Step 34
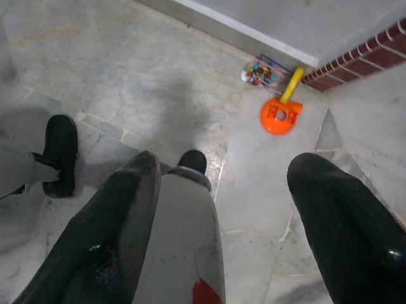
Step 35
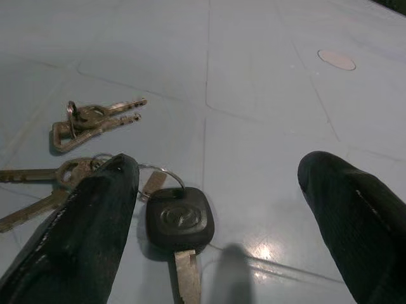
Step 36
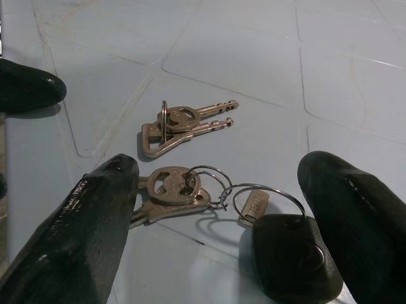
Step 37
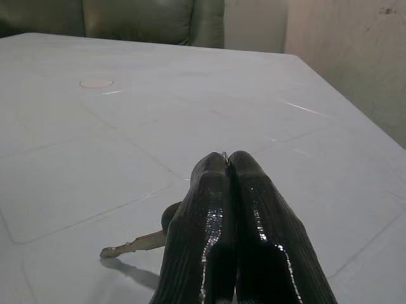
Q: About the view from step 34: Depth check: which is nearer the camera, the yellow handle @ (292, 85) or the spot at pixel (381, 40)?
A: The spot at pixel (381, 40)
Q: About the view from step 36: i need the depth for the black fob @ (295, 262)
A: Around 9.1cm
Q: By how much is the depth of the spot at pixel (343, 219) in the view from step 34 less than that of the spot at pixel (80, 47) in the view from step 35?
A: 15.0cm
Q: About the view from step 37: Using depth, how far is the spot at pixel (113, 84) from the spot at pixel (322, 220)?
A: Around 33.3cm
